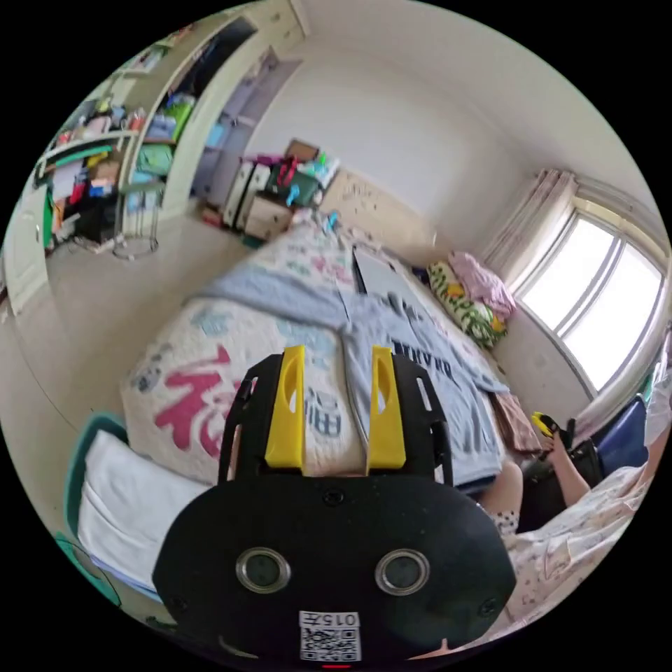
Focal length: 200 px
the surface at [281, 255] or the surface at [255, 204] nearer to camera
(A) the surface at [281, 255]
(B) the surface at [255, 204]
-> A
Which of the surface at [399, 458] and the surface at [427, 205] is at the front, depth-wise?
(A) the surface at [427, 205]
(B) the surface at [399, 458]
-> B
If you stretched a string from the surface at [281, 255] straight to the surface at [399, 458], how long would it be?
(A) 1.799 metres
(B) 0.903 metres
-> B
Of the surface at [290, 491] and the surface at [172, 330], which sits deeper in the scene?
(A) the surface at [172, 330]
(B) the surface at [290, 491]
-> A
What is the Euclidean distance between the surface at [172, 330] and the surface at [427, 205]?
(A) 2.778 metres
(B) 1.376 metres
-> A
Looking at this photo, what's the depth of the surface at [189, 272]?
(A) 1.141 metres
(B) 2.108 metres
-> A
